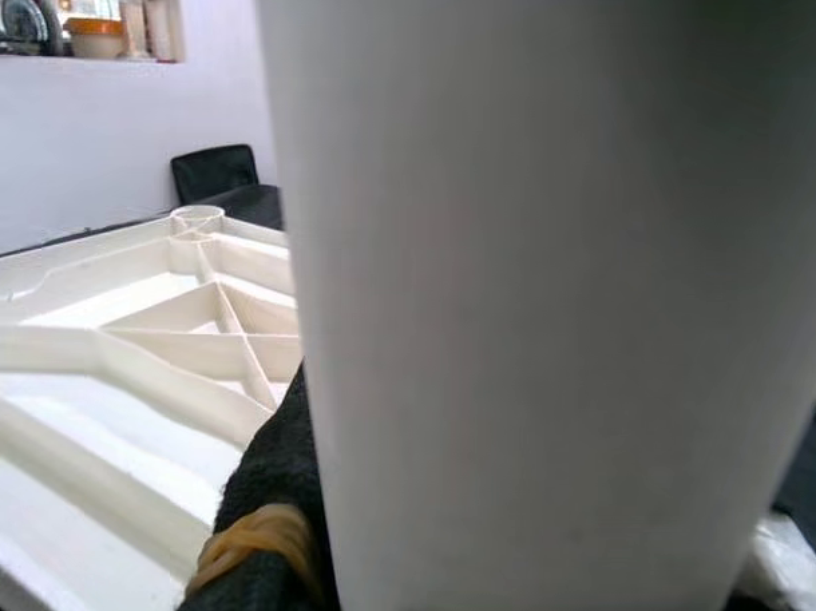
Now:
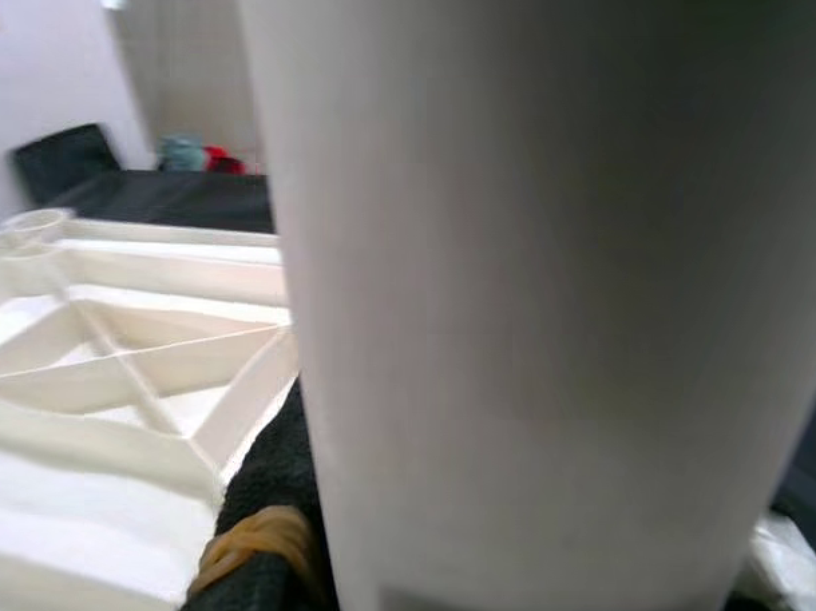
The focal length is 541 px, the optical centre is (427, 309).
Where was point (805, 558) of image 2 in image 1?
on the gripper
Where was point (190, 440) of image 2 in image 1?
hidden
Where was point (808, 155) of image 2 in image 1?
out of view
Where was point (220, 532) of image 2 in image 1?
on the gripper
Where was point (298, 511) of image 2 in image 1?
on the gripper
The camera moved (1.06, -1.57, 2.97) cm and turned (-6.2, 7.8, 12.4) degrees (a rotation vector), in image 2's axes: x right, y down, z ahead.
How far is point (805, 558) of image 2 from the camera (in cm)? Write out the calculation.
Same point in image 1: it moves with the camera, so can't triangulate
Depth: about 6.8 cm
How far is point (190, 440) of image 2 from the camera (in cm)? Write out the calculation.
Same point in image 1: hidden, so can't triangulate
Depth: about 23.1 cm
